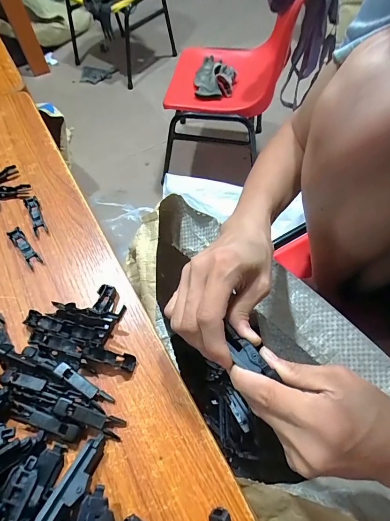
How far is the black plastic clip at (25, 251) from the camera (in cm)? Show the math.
Edge pixels: (6, 232), (33, 270)
True size ≈ 4.8 cm
Size in pixels = √((33 − 6)² + (270 − 232)²) = 47 px
Focal length ≈ 310 px
Distance from the camera = focal length × true size / size in pixels = 310 × 4.8 / 47 = 31.7 cm
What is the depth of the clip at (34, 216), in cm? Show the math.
Edge pixels: (24, 197), (38, 236)
True size ≈ 4.6 cm
Size in pixels = √((38 − 24)² + (236 − 197)²) = 41 px
Distance from the camera = focal length × true size / size in pixels = 310 × 4.6 / 41 = 34.8 cm
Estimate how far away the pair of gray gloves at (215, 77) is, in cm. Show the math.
Edge pixels: (194, 77), (236, 77)
True size ≈ 13.3 cm
Size in pixels = 236 − 194 = 42 px
Distance from the camera = focal length × true size / size in pixels = 310 × 13.3 / 42 = 98.2 cm
